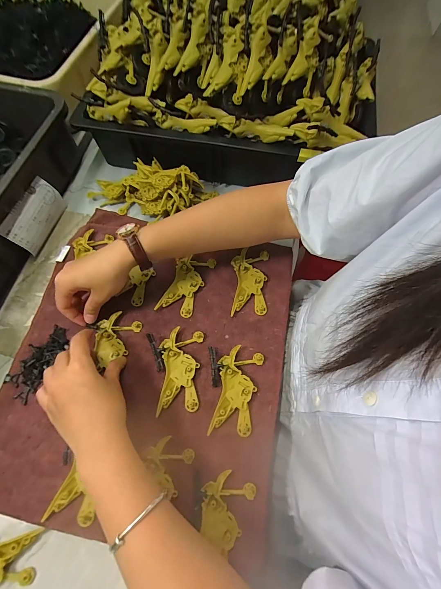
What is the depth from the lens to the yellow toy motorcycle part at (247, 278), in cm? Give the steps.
Edge pixels: (262, 251), (261, 315)
Actual span across the line of sight ≈ 9.2 cm
Span in pixels = √((262 − 261)² + (315 − 251)²) = 64 px
Focal length ≈ 270 px
Distance from the camera = focal length × actual span ÷ span in pixels = 270 × 9.2 ÷ 64 = 38.8 cm
